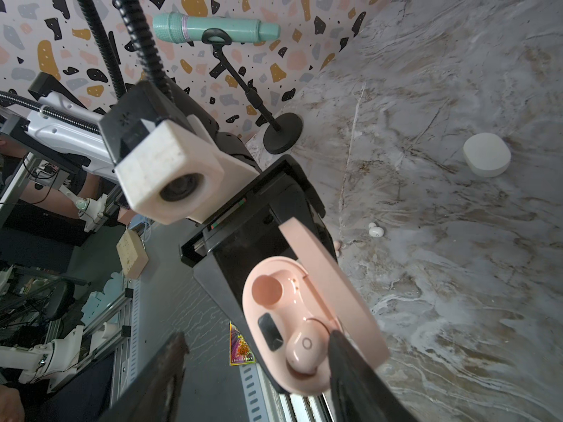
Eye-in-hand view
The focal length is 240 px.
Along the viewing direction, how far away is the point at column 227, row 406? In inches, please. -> ~16.7 inches.
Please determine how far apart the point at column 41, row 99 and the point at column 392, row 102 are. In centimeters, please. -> ~57.2 centimeters.
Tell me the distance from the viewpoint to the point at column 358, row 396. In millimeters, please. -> ~70 millimeters.
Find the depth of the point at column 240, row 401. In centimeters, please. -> ~41.5 centimeters.
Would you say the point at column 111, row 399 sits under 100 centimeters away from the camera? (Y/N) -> Y.
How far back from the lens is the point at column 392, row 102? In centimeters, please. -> ~49.4 centimeters.
